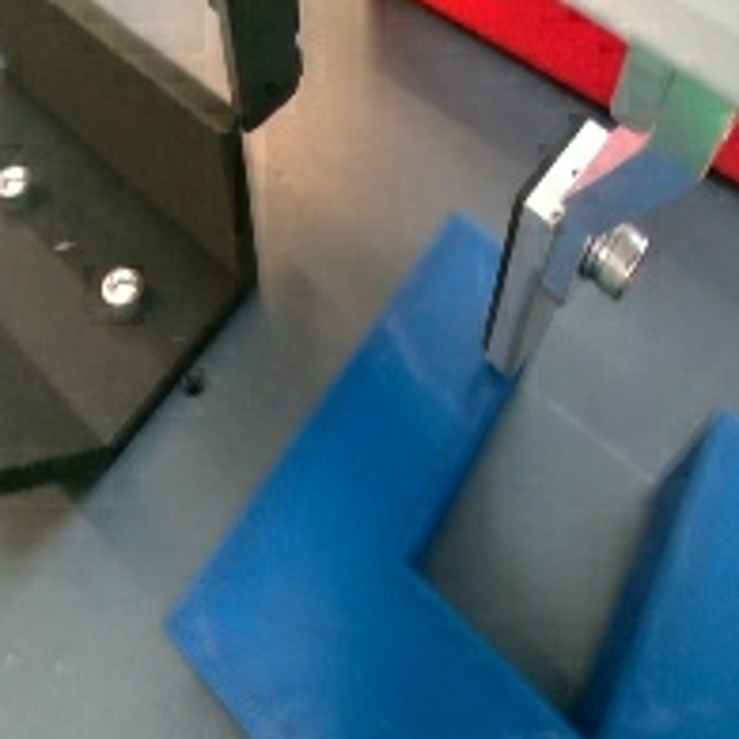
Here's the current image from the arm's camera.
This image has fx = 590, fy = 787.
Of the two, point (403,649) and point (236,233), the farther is point (236,233).
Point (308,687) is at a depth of 105 mm.
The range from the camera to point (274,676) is 106 mm.
